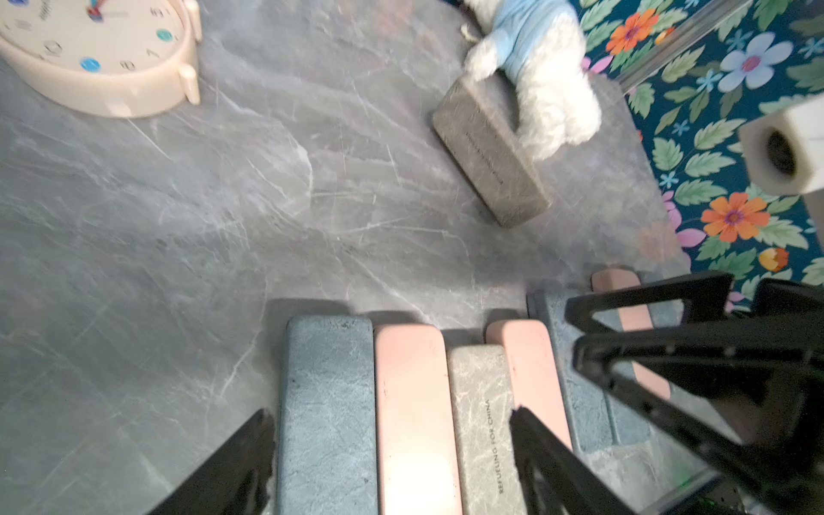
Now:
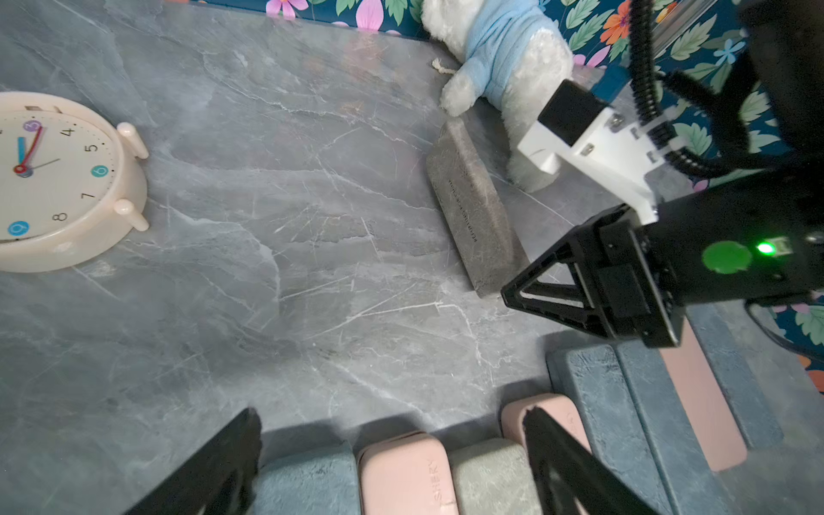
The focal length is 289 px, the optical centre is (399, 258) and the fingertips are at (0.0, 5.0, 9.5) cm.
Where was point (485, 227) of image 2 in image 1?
[513, 170]
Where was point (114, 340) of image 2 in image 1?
[164, 191]
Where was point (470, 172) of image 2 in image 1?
[493, 125]
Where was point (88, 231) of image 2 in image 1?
[153, 85]
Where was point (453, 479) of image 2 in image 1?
[448, 358]
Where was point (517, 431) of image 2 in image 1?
[500, 338]
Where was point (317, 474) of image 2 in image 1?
[342, 326]
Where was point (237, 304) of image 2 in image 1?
[274, 189]
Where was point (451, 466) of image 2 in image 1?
[446, 349]
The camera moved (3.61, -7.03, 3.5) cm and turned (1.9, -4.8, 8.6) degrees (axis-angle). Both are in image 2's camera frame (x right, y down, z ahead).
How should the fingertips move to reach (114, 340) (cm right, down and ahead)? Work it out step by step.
Match in image 1: (164, 191)
Lens distortion: small, but non-square pixels can throw off triangulation
Estimated depth ≈ 21.0 cm
Right of the camera ≈ -20.8 cm
Down from the camera ≈ 5.6 cm
Offset = (right, down, depth) - fingertips = (-20.8, 5.6, 21.0) - (0.0, 5.0, 9.5) = (-20.8, 0.6, 11.5) cm
Between the fingers? no
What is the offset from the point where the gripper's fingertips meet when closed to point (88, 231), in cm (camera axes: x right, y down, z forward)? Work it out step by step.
Match in image 1: (153, 85)
Lens distortion: small, but non-square pixels can throw off triangulation
Estimated depth ≈ 20.7 cm
Right of the camera = (x - centre x) · depth / focal length = (88 - 399) · 20.7 / 289 = -22.3 cm
Down from the camera = (y - centre y) · depth / focal length = (231 - 258) · 20.7 / 289 = -1.9 cm
Offset = (right, down, depth) - fingertips = (-22.3, -1.9, 20.7) - (0.0, 5.0, 9.5) = (-22.3, -6.9, 11.2) cm
Between the fingers? no
